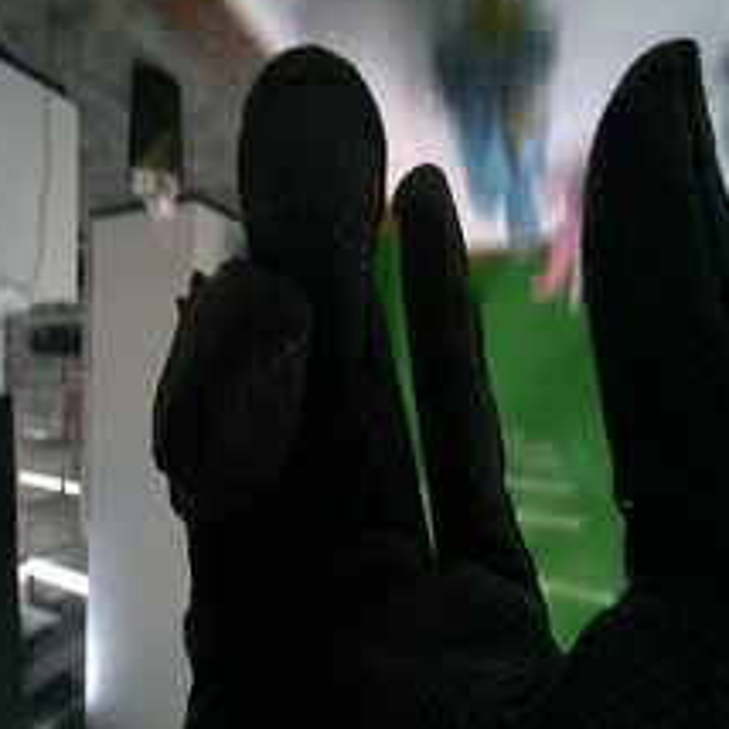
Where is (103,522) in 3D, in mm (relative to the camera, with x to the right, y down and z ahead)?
(-1818, 622, 2675)

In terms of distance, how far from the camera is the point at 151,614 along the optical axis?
100.36 inches

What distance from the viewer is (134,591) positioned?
8.505 ft

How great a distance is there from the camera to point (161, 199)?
66.60 inches

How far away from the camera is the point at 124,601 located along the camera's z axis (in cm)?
261.2

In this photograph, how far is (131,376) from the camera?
263.7 centimetres

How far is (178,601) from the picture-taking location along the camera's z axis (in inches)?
98.15

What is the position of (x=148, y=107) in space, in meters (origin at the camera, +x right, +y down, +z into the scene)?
(-0.903, -0.605, 1.588)

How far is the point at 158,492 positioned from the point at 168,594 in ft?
1.252

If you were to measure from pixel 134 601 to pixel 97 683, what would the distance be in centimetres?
46.4

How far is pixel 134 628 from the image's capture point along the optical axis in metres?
2.586

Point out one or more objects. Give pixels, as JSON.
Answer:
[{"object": "white sheet", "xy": [396, 86]}, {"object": "pink flower", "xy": [563, 253]}, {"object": "blue flower", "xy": [522, 189]}]

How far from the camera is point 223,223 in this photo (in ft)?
8.903

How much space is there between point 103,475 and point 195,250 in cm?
112.8

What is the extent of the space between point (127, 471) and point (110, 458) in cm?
15.8
